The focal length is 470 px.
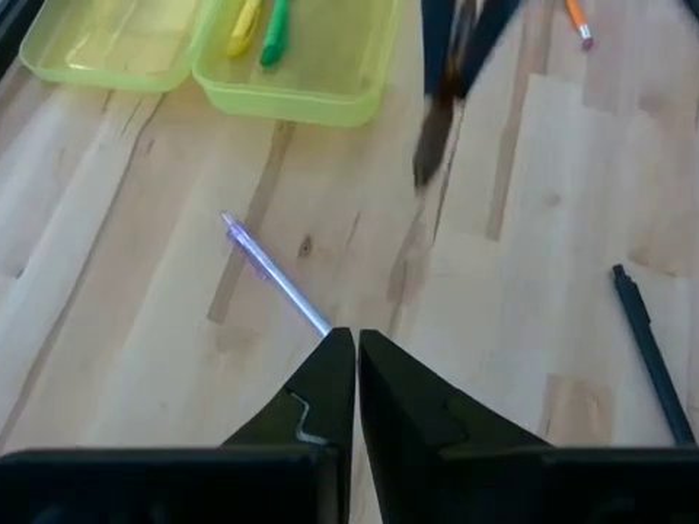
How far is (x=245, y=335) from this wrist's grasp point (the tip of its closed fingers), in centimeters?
20.3

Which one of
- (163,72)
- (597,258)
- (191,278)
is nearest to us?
(191,278)

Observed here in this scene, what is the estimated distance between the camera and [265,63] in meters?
0.368

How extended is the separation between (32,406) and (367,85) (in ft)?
1.070

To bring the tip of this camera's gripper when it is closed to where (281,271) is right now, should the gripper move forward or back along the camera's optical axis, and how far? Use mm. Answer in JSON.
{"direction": "forward", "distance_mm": 206}

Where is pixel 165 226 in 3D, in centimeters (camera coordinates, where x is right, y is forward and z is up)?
(-12.9, 32.0, 2.5)

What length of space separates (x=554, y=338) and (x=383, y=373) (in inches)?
10.53

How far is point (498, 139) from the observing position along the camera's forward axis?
14.41 inches

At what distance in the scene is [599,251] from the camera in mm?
340

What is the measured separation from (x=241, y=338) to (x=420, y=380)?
0.775 ft

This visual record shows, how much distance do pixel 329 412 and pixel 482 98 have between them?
1.187 ft

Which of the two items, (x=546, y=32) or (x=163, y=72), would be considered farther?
(x=546, y=32)

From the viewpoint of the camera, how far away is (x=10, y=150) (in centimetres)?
33.2

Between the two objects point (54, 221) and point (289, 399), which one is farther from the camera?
point (54, 221)

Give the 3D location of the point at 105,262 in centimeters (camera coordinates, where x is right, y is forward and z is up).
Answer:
(-16.6, 30.8, 0.0)

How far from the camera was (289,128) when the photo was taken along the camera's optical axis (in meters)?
0.355

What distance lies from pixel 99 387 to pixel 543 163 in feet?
1.131

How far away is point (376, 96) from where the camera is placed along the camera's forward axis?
33.1 cm

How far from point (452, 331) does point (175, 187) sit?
0.710ft

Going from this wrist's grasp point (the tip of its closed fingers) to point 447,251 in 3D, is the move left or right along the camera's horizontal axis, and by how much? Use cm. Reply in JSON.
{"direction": "right", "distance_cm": 6.5}

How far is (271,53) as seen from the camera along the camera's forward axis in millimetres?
367

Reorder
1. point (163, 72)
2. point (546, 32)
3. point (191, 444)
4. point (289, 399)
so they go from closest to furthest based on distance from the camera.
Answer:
point (289, 399) < point (191, 444) < point (163, 72) < point (546, 32)

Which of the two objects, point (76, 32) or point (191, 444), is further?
point (76, 32)

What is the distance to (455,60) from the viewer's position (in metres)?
0.195

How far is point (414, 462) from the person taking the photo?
2.59 inches

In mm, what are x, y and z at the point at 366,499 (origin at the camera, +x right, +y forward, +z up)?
(9, 273, -138)

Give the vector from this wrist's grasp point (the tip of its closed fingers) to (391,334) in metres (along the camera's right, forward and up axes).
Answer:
(0.025, 0.198, -0.027)
